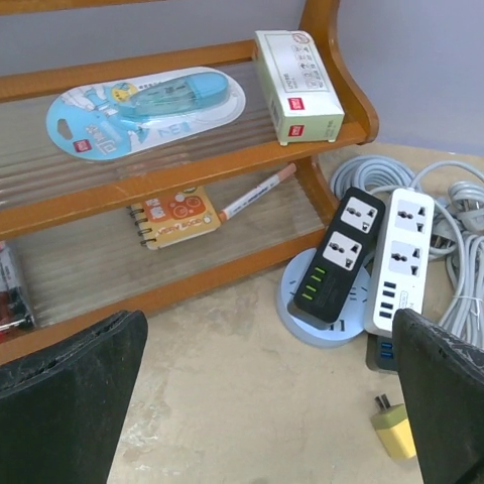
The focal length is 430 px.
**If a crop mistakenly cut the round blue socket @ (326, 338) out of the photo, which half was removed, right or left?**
Right

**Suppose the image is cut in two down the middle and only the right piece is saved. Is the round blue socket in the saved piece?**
Yes

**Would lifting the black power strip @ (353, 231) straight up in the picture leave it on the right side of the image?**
Yes

